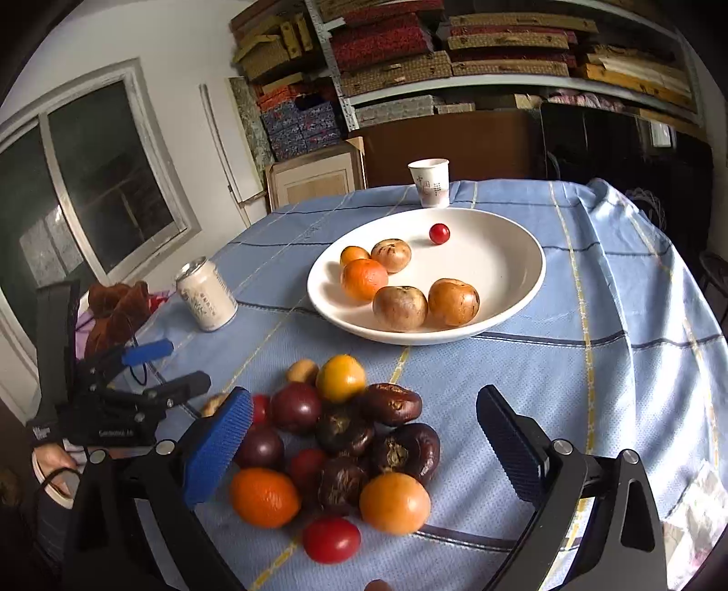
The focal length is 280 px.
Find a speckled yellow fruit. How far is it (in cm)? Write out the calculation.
Pixel: (342, 378)
Edges: (318, 390), (362, 366)
Size in the image = sqrt((362 - 318)^2 + (390 - 366)^2) = 50 px
Actual size ≈ 3.6 cm
Depth = focal length * actual size / size in the image = 280 * 3.6 / 50 = 20.2 cm
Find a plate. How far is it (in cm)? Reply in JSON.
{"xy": [491, 253], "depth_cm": 30.6}
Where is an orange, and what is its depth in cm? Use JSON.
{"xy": [264, 497], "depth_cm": 12.5}
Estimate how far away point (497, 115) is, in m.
0.88
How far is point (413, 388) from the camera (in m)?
0.21
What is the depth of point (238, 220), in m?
1.46
